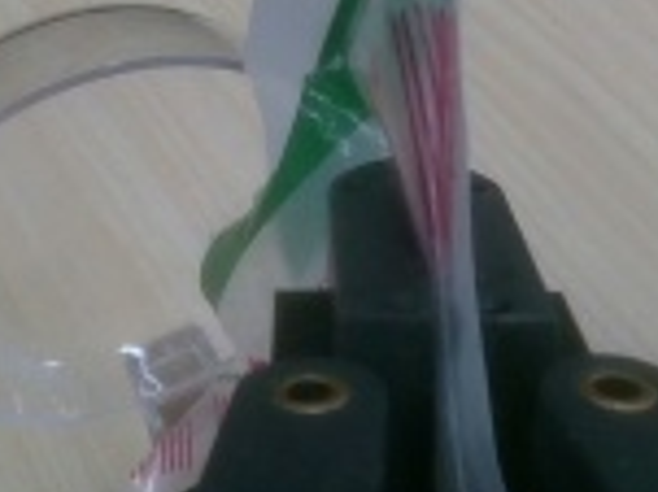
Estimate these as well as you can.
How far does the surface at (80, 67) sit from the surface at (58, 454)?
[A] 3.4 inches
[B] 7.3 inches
B
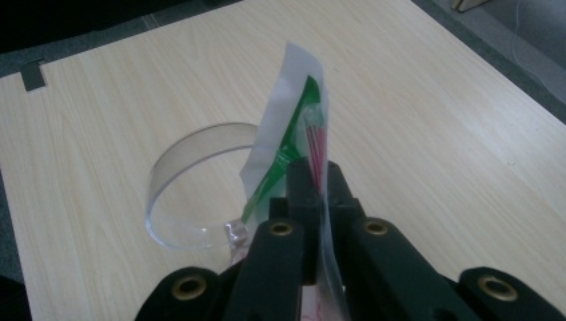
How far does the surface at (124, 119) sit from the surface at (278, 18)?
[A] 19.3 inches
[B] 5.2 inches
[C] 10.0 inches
C
